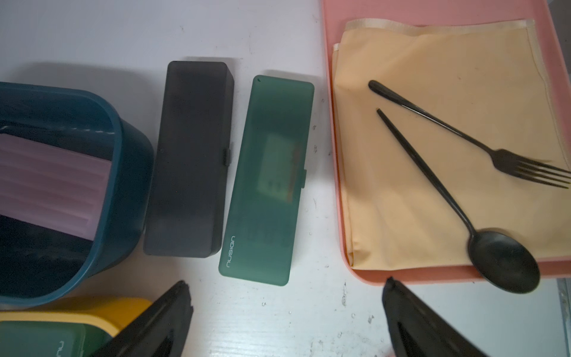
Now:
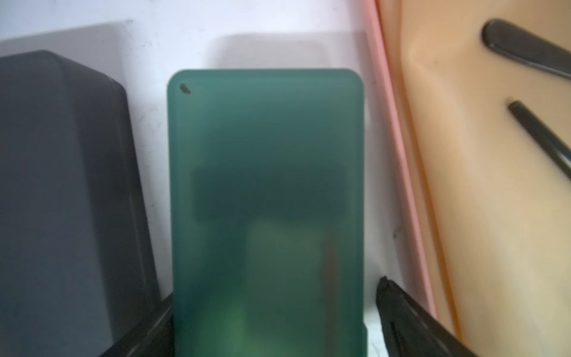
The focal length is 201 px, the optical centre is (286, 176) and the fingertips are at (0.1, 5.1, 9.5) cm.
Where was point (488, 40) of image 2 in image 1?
[370, 86]
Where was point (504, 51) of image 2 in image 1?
[376, 91]
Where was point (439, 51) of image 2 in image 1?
[350, 86]
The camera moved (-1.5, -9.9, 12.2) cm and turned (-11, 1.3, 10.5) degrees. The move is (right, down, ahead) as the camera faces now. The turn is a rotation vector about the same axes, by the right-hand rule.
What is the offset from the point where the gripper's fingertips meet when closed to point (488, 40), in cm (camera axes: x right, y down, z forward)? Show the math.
In image 1: (370, 86)
Lens distortion: small
Without the rotation = (370, 86) rotated by (11, -1.3, -10.5) degrees = (351, 20)
Shift in x = 351 − 488 = -137 px
Pixels from centre = 351 − 286 = 65 px
Depth = (focal length × move right − pixels from centre × move ahead) ÷ shift = (201 × (-1.5) − 65 × 12.2) ÷ (-137) = (-301.5 − 793) ÷ (-137) = -1094.5 ÷ (-137) = 8.0 cm
Right of the camera ≈ 8.2 cm
Down from the camera ≈ -5.1 cm
From the fingertips = (right, down, depth) − fingertips = (8.2, -5.1, 8.0) − (0.1, 5.1, 9.5) = (8.1, -10.2, -1.5) cm
Between the fingers? no
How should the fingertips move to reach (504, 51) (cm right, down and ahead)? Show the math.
In image 1: (376, 91)
Lens distortion: small
Without the rotation = (376, 91) rotated by (11, -1.3, -10.5) degrees = (358, 25)
Shift in x = 358 − 504 = -146 px
Pixels from centre = 358 − 286 = 72 px
Depth = (focal length × move right − pixels from centre × move ahead) ÷ shift = (201 × (-1.5) − 72 × 12.2) ÷ (-146) = (-301.5 − 878.4) ÷ (-146) = -1179.9 ÷ (-146) = 8.1 cm
Right of the camera ≈ 8.8 cm
Down from the camera ≈ -4.7 cm
From the fingertips = (right, down, depth) − fingertips = (8.8, -4.7, 8.1) − (0.1, 5.1, 9.5) = (8.7, -9.8, -1.4) cm
Between the fingers? no
